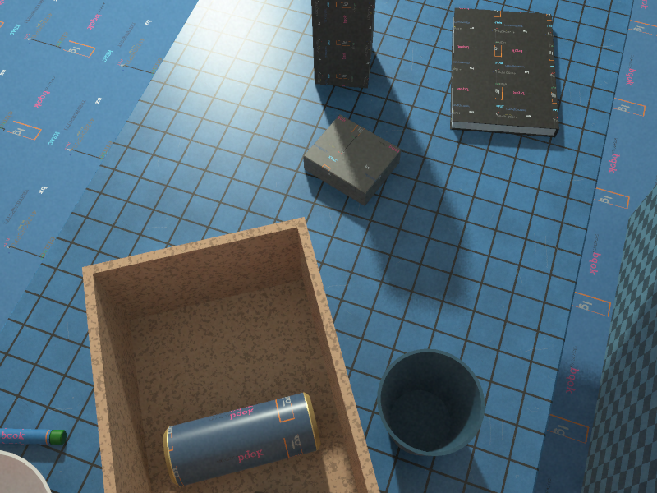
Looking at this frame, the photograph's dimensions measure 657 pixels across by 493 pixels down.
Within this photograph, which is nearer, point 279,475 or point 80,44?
point 279,475

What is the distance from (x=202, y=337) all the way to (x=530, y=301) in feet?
1.115

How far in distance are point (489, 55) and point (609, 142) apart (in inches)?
44.39

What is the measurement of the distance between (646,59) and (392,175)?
150.7 cm

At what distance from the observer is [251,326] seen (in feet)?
2.244

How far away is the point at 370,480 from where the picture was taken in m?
0.505

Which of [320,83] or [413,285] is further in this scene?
[320,83]

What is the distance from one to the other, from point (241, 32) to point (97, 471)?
1.812ft

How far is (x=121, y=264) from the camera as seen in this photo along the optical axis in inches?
23.10

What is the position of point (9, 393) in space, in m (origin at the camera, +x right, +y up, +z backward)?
(-0.313, -0.144, -0.658)

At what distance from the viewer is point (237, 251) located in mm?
615

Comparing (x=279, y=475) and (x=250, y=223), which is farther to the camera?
(x=250, y=223)

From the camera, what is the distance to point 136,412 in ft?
2.057

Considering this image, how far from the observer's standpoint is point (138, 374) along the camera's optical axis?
0.663 m

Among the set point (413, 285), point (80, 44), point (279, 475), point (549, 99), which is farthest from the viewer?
point (80, 44)

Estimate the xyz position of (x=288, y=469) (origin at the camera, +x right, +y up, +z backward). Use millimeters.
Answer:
(-37, -207, -621)

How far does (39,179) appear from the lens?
1.763m

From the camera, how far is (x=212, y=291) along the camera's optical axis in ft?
2.219

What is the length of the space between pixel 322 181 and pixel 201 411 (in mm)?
285

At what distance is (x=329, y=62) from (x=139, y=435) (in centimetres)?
46.1

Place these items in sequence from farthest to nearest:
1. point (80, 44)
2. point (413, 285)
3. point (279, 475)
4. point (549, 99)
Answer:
point (80, 44) → point (549, 99) → point (413, 285) → point (279, 475)

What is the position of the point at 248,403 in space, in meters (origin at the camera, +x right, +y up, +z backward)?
(-0.078, -0.152, -0.649)

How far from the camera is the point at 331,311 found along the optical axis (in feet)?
2.277
